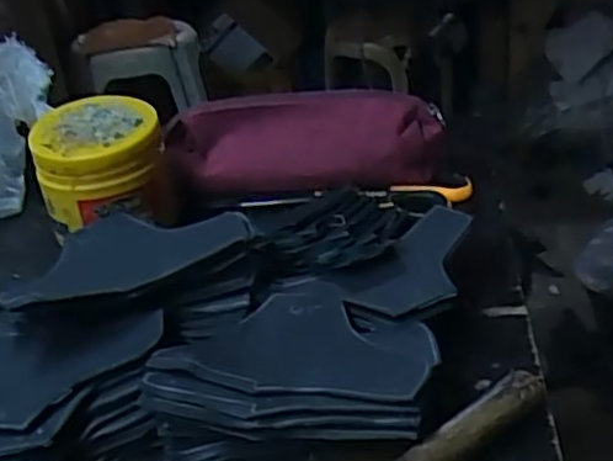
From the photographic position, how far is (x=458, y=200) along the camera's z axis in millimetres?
624

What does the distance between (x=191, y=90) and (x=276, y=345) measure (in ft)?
5.103

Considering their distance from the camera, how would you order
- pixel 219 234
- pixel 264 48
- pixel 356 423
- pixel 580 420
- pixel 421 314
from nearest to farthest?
pixel 356 423 → pixel 421 314 → pixel 219 234 → pixel 580 420 → pixel 264 48

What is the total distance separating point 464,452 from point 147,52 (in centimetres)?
157.2

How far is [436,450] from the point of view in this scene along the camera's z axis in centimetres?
37.5

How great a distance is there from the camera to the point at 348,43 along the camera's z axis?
2045mm

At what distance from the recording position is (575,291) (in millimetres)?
1652

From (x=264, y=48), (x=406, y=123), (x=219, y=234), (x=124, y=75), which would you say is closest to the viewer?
(x=219, y=234)

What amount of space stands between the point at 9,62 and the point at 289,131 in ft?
2.034

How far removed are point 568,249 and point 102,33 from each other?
1.254 metres

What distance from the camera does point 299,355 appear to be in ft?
1.394

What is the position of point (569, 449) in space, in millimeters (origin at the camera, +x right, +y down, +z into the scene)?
(447, 372, 1285)

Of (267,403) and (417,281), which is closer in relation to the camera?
(267,403)

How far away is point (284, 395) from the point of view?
403 mm

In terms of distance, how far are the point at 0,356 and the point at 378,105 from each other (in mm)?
337

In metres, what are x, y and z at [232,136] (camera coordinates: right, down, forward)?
(-0.062, -0.079, 0.648)

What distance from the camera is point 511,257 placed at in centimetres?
54.1

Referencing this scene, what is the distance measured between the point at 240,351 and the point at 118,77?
1.450m

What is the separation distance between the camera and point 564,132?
1.951 metres

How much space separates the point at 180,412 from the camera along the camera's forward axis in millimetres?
398

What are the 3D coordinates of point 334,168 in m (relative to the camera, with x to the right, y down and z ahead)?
(0.023, -0.051, 0.628)

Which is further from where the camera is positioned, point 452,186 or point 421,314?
point 452,186

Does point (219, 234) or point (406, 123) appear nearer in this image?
point (219, 234)
